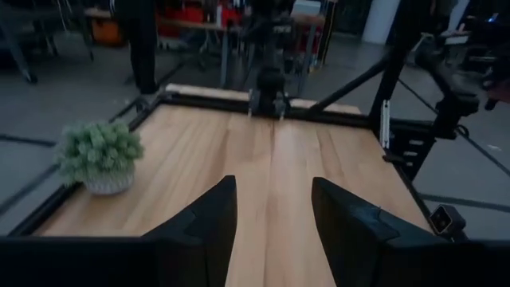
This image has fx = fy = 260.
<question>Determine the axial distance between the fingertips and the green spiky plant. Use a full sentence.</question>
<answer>The approach-axis offset between the TCP and the green spiky plant is 32.2 cm.</answer>
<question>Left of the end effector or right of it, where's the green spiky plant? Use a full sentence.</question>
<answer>For alignment with the green spiky plant, the direction of travel is left.</answer>
